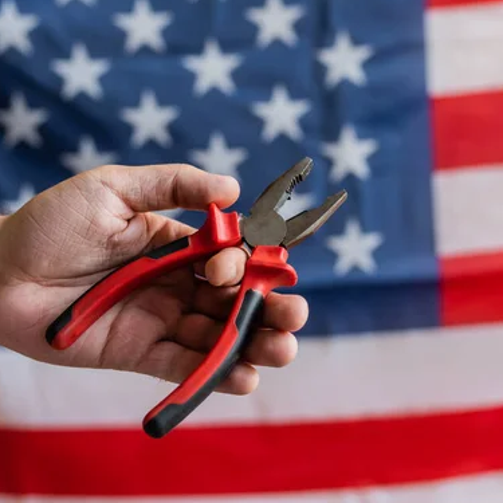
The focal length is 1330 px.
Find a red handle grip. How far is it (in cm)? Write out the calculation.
Position in the image: (142, 274)
Edges: (46, 336), (238, 216)
Size in pixels = √((238 - 46)² + (336 - 216)²) = 226 px
Actual size ≈ 11.6 cm
Distance from the camera = focal length × actual size / size in pixels = 1330 × 11.6 / 226 = 68.3 cm
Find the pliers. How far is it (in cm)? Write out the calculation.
Position in the image: (204, 246)
Edges: (54, 348), (346, 192)
Size in pixels = √((346 - 54)² + (348 - 192)²) = 331 px
Actual size ≈ 17.0 cm
Distance from the camera = focal length × actual size / size in pixels = 1330 × 17.0 / 331 = 68.3 cm
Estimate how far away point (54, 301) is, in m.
0.73
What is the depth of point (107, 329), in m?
0.73
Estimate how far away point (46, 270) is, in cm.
71.6
